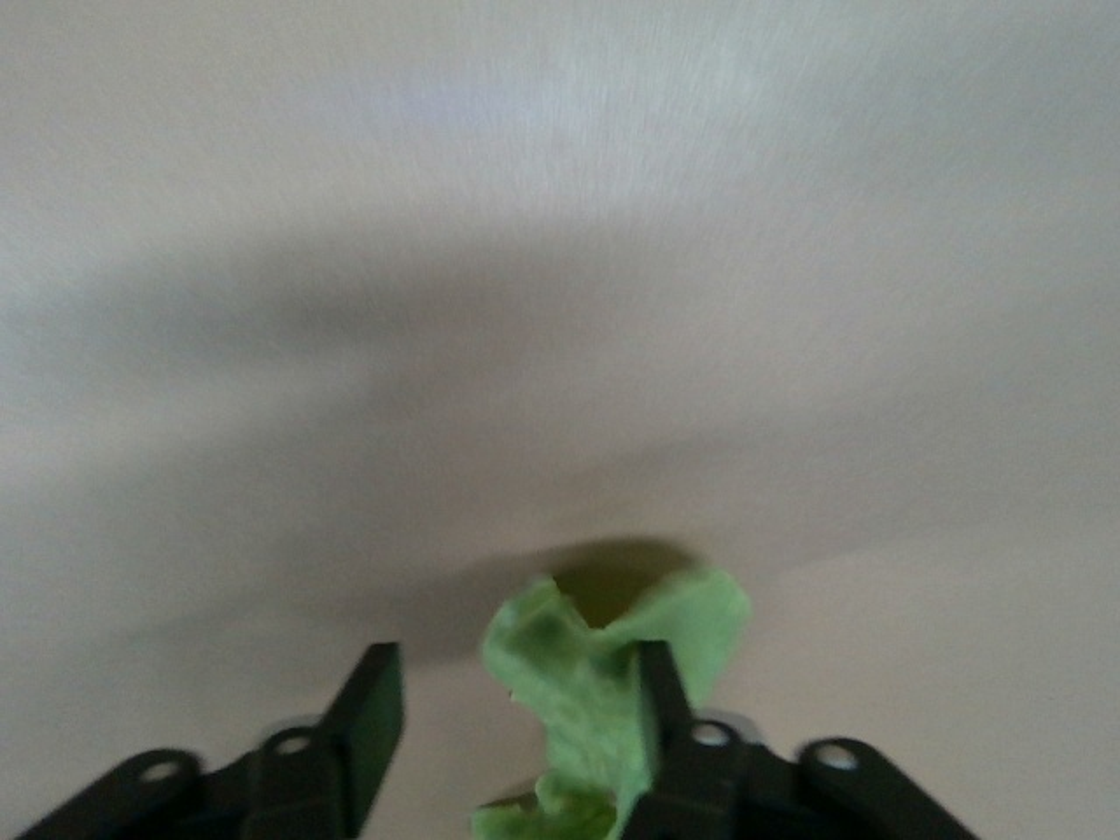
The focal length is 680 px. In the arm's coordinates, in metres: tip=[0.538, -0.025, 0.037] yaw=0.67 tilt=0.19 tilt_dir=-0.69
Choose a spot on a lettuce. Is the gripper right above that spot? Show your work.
Lettuce: pixel (604, 674)
Going straight down, the gripper lands at: (519, 663)
Offset right in the picture ≈ 0.020 m
Offset up in the picture ≈ -0.002 m
Picture right, in the arm's axes = (cos(yaw), sin(yaw)) = (cos(0.67), sin(0.67)) = (0.784, 0.621)
Picture up, in the arm's axes = (-sin(yaw), cos(yaw)) = (-0.621, 0.784)
Move = offset right × picture right + offset up × picture up = 0.020 × (0.784, 0.621) + (-0.002) × (-0.621, 0.784) = (0.017, 0.011) m
Target = tip + move = (0.538, -0.025) + (0.017, 0.011) = (0.555, -0.014) m
Distance to move = √(0.017² + 0.011²) = 0.02025 m
Lined up (within 0.02 m)? 0.02025 ≥ 0.02, so no
